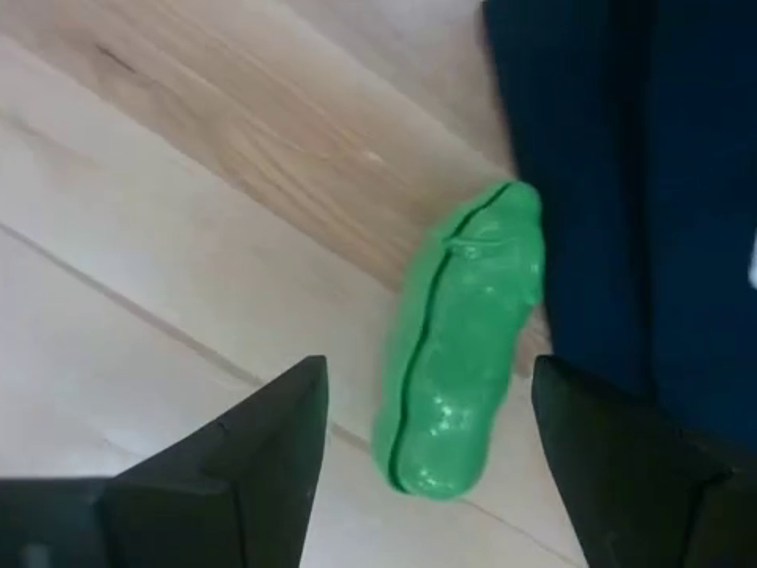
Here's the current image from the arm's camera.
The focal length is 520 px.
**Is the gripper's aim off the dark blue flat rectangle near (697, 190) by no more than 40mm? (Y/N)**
N

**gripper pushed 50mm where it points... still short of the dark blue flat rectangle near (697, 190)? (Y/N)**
N

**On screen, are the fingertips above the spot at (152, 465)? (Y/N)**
Y.

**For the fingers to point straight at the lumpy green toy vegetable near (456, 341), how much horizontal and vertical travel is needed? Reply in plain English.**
Slide 6mm to the right and 2mm up.

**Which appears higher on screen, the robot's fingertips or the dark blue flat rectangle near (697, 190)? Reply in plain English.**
In the frame, the dark blue flat rectangle near (697, 190) appears higher than the robot's fingertips.

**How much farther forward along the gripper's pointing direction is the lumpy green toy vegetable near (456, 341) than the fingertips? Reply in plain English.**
Close to 12mm.

